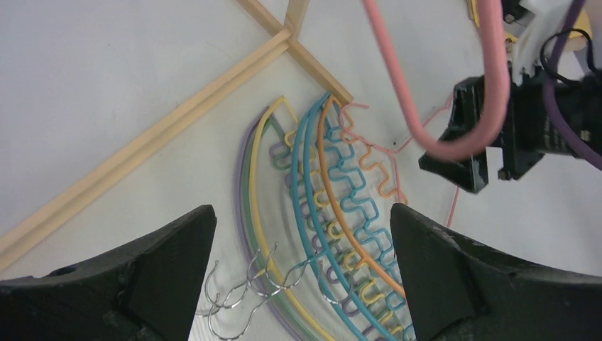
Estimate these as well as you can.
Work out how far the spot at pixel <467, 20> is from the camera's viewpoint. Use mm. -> Depth: 581 mm.
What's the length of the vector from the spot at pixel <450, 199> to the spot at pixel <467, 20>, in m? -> Close to 0.356 m.
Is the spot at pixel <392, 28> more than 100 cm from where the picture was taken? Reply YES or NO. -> NO.
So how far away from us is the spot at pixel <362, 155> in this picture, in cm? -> The depth is 46.5 cm.
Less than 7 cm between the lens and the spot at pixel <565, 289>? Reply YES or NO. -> YES.
